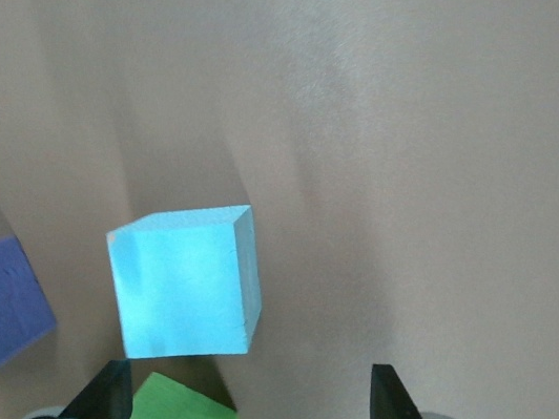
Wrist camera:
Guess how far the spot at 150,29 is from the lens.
0.226 metres.
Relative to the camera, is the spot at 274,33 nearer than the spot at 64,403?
Yes.
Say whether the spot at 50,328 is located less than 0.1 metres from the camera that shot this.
No.
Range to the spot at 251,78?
0.226 metres.
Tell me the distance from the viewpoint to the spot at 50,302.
0.252 metres.
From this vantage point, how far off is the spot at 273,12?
0.221 metres.
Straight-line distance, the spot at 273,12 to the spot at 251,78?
0.036 metres.
